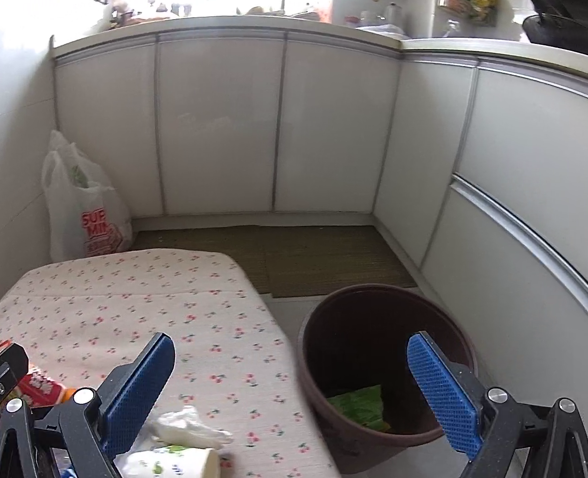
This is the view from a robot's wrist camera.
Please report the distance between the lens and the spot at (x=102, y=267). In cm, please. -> 45 cm
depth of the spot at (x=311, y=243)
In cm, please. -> 105 cm
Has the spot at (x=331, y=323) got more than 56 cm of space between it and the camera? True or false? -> False
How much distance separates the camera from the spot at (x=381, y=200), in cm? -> 106 cm
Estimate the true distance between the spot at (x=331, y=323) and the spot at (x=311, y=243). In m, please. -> 0.64 m
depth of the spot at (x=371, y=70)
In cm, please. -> 82 cm
